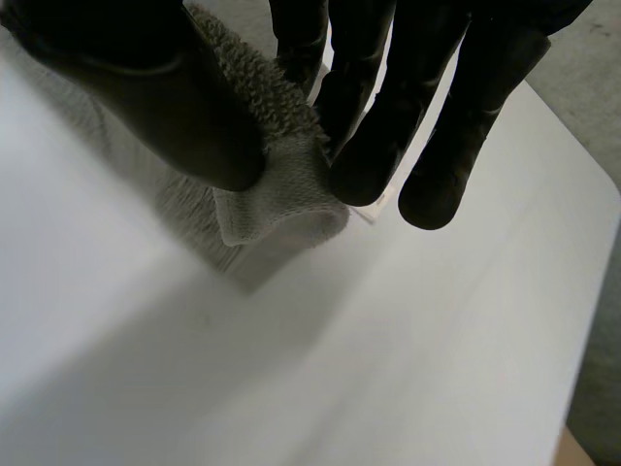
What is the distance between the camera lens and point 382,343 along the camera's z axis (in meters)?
0.263

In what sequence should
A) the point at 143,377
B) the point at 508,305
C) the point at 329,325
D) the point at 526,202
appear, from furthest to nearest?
the point at 526,202 > the point at 508,305 > the point at 329,325 > the point at 143,377

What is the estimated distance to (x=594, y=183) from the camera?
0.560m

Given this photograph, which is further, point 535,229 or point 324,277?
point 535,229

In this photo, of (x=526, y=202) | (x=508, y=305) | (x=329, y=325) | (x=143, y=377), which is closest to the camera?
(x=143, y=377)

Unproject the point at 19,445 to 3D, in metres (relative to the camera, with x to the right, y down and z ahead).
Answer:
(-0.125, 0.094, 0.166)

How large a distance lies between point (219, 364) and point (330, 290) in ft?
0.282

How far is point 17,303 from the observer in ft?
0.591

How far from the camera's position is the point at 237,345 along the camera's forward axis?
21.8cm

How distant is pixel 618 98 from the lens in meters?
0.558

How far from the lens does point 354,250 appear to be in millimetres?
279

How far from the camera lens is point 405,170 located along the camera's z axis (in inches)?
13.54

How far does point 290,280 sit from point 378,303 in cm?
7.0

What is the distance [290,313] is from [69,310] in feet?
0.392

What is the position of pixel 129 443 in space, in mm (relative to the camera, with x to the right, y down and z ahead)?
(-85, 102, 182)

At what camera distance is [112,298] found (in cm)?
19.8

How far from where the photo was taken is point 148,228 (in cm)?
21.7

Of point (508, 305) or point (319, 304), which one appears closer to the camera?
point (319, 304)

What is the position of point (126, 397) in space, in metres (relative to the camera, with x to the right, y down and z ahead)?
(-0.089, 0.083, 0.187)

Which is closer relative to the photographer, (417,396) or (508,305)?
(417,396)

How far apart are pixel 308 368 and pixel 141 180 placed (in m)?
0.150

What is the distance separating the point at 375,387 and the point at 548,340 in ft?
0.686

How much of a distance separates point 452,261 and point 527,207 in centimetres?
16.8
